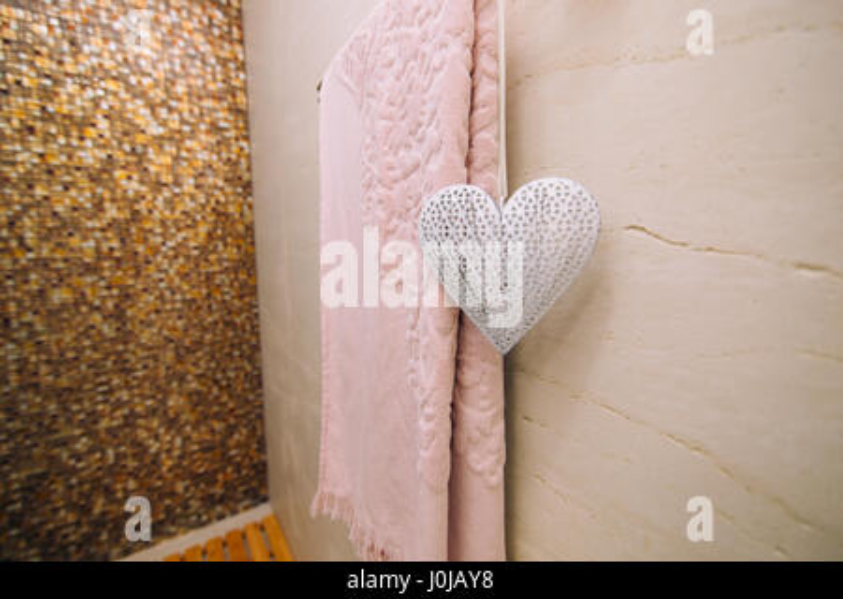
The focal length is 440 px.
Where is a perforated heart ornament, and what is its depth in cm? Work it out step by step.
Pixel: (508, 251)
Edge pixels: (437, 276), (598, 219)
Size in pixels = sqrt((598 - 437)^2 + (276 - 219)^2) = 171 px
True size ≈ 14.0 cm
Depth = focal length * true size / size in pixels = 440 * 14.0 / 171 = 36.0 cm
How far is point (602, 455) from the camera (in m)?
0.386
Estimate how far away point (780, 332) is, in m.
0.300
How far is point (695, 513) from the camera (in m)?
0.340
